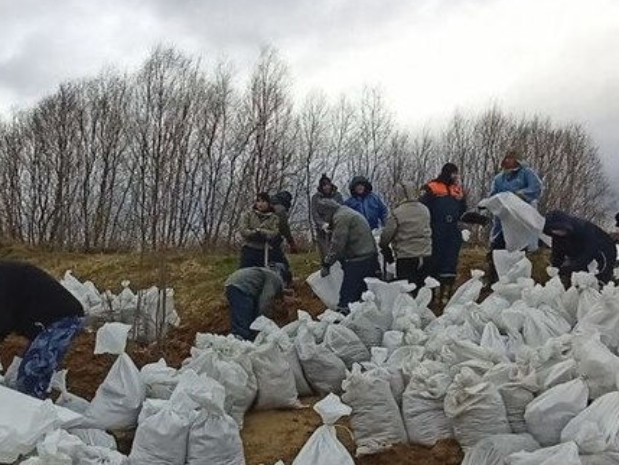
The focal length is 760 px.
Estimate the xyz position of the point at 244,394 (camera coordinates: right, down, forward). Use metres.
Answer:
(-0.37, 0.93, 4.29)

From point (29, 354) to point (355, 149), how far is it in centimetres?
1691

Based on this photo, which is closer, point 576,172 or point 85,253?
point 85,253

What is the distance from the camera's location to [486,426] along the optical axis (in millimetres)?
3619

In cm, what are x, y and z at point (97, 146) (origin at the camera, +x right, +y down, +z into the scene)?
(-547, -222, 1935)

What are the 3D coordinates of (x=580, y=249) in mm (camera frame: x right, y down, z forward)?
(2120, 139, 6193)

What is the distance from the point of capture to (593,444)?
3.17 metres

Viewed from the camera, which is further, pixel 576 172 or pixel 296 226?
pixel 576 172

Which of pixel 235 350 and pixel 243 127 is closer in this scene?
pixel 235 350

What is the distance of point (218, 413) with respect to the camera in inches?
141

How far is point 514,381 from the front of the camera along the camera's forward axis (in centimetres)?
373

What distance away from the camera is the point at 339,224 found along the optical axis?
6.14 meters

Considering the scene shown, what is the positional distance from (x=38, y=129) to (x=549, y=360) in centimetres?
1831

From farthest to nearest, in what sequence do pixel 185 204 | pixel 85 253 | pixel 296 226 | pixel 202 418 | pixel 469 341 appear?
pixel 296 226 > pixel 85 253 > pixel 185 204 > pixel 469 341 > pixel 202 418

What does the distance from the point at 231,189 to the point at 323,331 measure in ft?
43.9

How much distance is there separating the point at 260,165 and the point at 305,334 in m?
13.8

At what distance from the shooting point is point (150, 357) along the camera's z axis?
5.85 metres

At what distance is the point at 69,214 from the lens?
19.3m

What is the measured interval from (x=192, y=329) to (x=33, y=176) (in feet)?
47.6

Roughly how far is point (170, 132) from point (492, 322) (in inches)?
143

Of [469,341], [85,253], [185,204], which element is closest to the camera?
[469,341]

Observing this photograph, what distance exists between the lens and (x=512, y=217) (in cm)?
665

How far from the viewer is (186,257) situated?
35.2 ft
